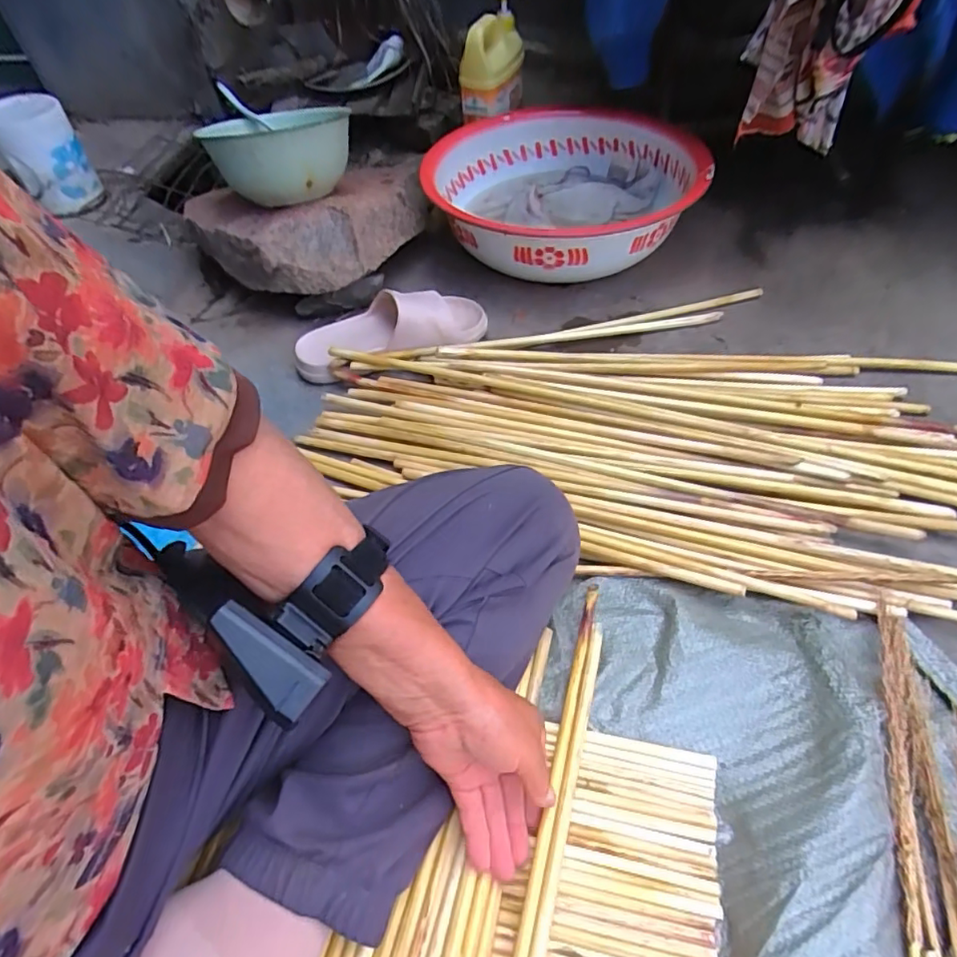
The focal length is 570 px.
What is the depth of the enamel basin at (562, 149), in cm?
84.0
